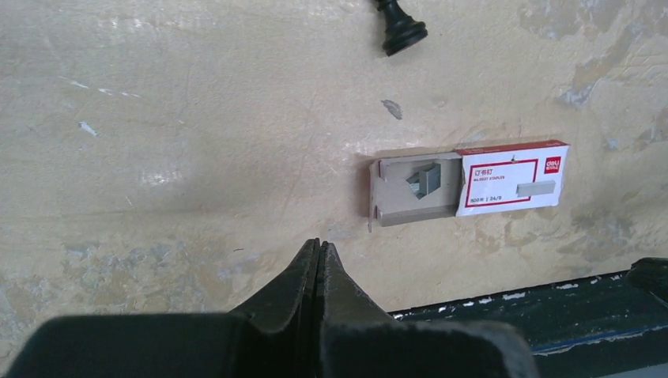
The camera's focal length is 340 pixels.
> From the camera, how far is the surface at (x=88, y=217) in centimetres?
17.3
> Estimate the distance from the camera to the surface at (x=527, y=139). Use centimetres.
20.0
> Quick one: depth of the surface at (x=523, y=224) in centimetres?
22.5
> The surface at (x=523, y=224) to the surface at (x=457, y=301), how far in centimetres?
7.1
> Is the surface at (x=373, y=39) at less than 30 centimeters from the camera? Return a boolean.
True
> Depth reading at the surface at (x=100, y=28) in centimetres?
14.3
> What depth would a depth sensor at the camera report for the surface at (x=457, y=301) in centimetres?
24.2
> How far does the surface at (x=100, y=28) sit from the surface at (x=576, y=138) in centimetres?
25.8
